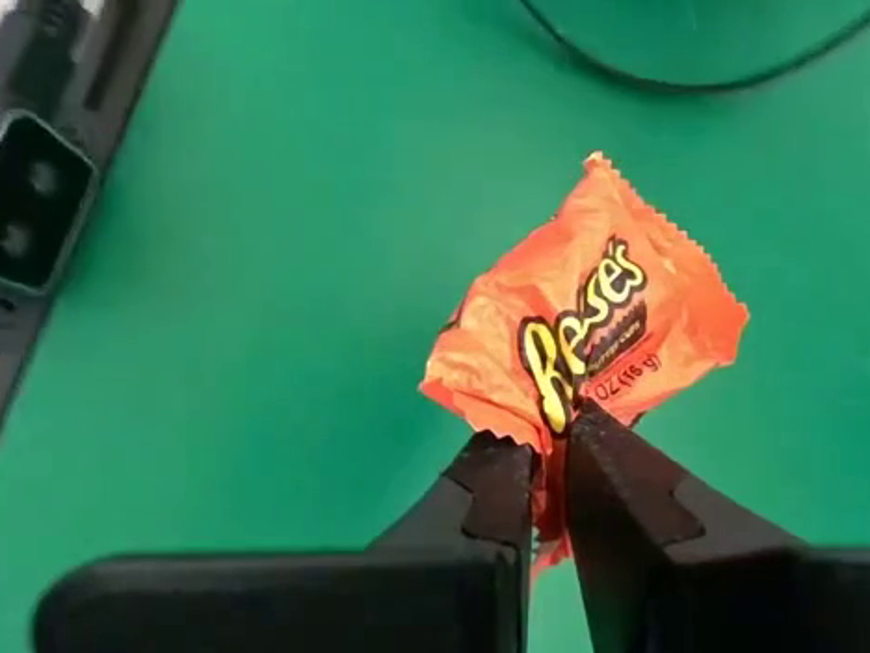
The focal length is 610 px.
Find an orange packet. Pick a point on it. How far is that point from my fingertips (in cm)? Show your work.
Where the fingertips would meet: at (538, 434), depth ≈ 10.9 cm
Orange packet: at (601, 317), depth ≈ 10.7 cm
Ahead = object depth − fingertip depth = 10.7 − 10.9 = -0.2 cm
Right of the fingertips ≈ 1.1 cm
Down from the fingertips ≈ -2.1 cm
Distance = √(ahead² + right² + down²) = √((-0.2)² + 1.1² + (-2.1)²) = 2.4 cm
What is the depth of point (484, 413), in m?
0.09
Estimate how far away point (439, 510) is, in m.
0.07
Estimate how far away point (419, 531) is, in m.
0.06
